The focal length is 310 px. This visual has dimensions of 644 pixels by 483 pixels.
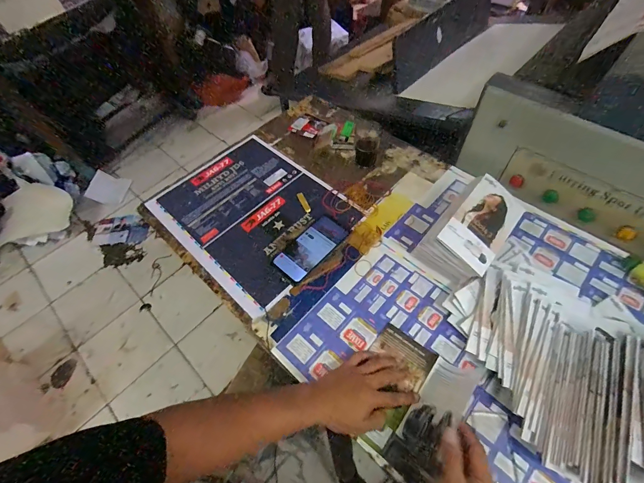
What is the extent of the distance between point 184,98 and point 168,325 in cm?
159.5

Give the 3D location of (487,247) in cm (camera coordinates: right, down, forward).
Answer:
(28.3, 1.0, 53.2)

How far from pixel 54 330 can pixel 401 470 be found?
1.622 meters

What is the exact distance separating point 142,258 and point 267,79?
4.915 ft

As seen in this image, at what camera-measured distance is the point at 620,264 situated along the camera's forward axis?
591 millimetres

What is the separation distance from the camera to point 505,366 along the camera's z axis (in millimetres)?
480

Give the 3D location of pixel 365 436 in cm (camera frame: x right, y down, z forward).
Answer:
(6.5, 29.5, 47.1)

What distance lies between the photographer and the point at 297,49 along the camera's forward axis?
2.123 metres

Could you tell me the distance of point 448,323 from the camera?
55.3cm

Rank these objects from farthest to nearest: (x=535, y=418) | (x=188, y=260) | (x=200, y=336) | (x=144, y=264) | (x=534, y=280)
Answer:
(x=144, y=264), (x=200, y=336), (x=188, y=260), (x=534, y=280), (x=535, y=418)

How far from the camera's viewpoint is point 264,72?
2184 mm

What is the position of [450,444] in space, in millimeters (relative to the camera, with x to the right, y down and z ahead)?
(157, 248, 379)

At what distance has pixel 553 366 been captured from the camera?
45.2 centimetres

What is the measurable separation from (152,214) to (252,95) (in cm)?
181.1

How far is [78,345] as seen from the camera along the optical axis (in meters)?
1.348

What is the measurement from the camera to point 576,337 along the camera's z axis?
0.457 meters

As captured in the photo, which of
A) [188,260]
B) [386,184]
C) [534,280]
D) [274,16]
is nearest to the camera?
[534,280]

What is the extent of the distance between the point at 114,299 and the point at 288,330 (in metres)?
1.303

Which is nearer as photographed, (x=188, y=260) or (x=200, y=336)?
(x=188, y=260)

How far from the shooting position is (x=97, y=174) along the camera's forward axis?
178.0 cm

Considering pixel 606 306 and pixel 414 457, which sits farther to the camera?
pixel 606 306

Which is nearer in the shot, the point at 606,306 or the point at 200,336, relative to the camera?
the point at 606,306

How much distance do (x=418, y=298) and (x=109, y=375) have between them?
1329mm
